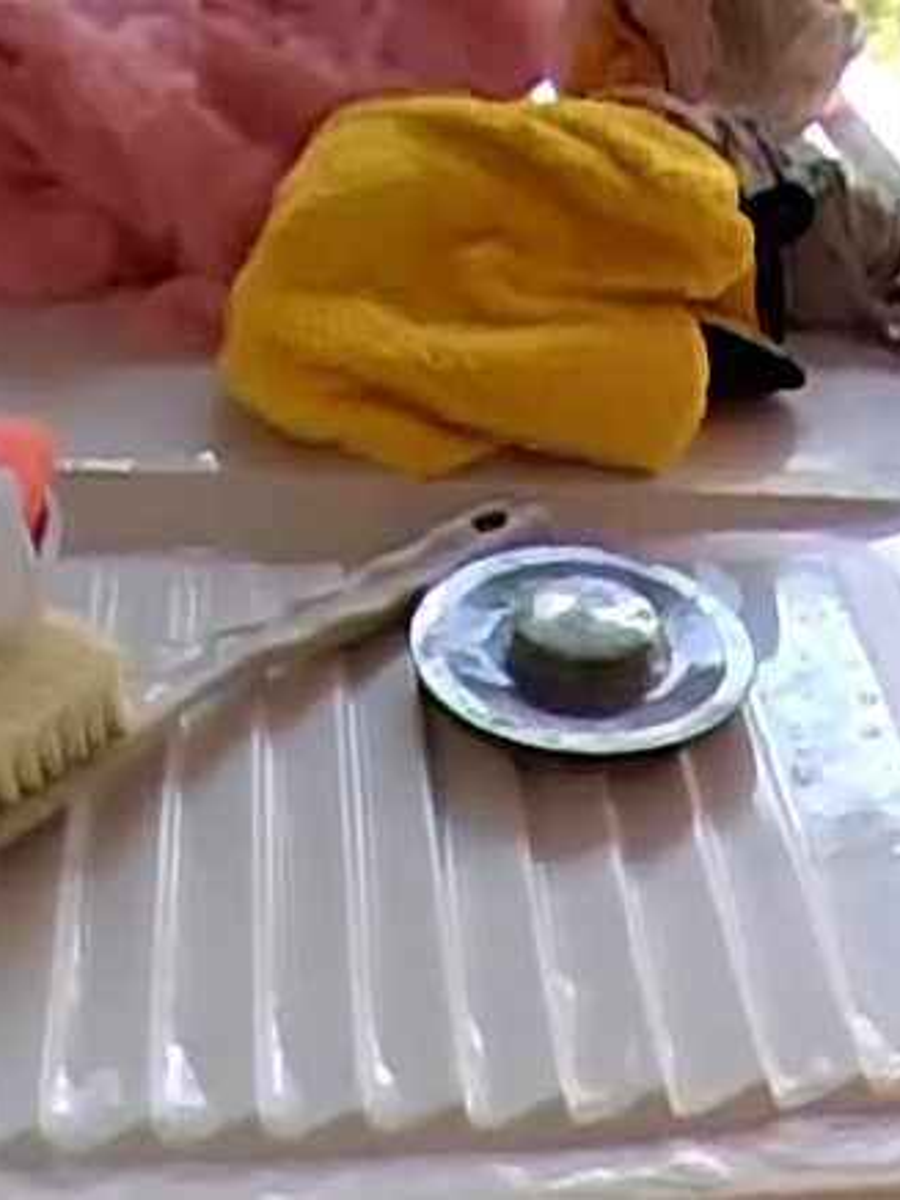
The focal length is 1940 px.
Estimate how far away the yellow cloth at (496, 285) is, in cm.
56.4
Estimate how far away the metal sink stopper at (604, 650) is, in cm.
48.0
